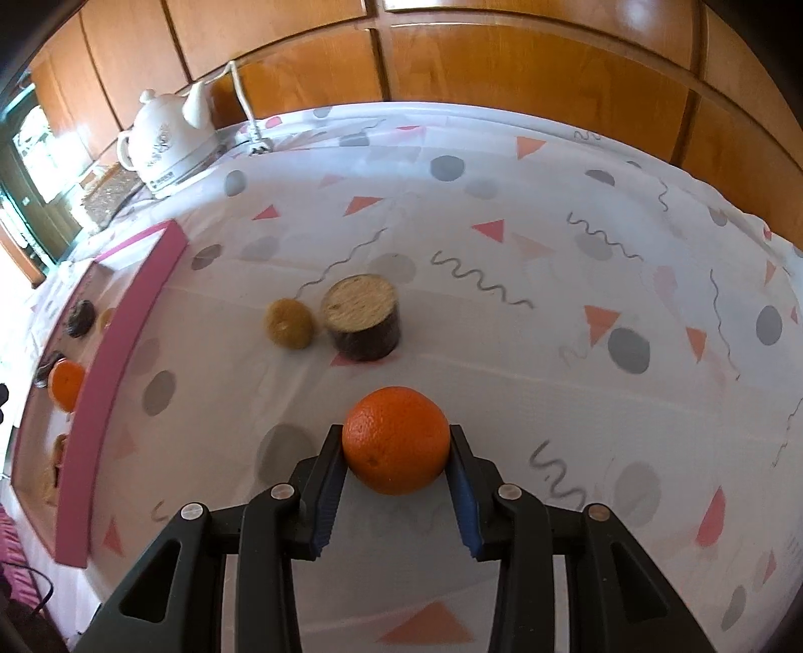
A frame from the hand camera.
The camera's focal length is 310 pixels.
<question>The orange at (397, 440) — how wide is it in reality, in cm?</question>
<answer>3.7</answer>
<question>Estimate depth: the orange at (397, 440). Measure in cm.</question>
<answer>9.4</answer>
<question>Checking: how far is the small yellow fruit at (288, 320) from my camera right now, in cm?</question>
<answer>14.1</answer>
<question>What's the distance between the small yellow fruit at (288, 320) and the orange at (397, 440), in cm?</question>
<answer>8.2</answer>
